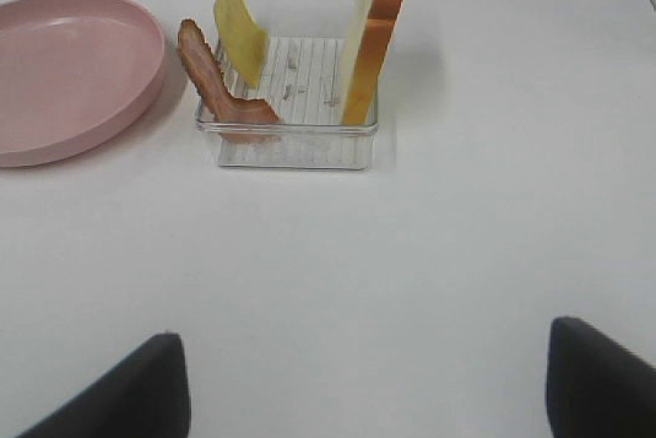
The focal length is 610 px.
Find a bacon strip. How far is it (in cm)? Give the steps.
Pixel: (228, 108)
Opposite edges: (178, 41), (252, 123)
Span in the image = sqrt((252 - 178)^2 + (123 - 41)^2) = 110 px
True span ≈ 7.7 cm
Depth = focal length * true span / span in the image = 610 * 7.7 / 110 = 42.7 cm
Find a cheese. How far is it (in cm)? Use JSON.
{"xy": [244, 41], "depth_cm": 53.4}
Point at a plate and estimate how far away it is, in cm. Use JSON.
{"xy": [65, 68], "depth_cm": 54.4}
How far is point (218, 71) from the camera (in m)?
0.46
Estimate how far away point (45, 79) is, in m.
0.53
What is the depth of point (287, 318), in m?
0.39
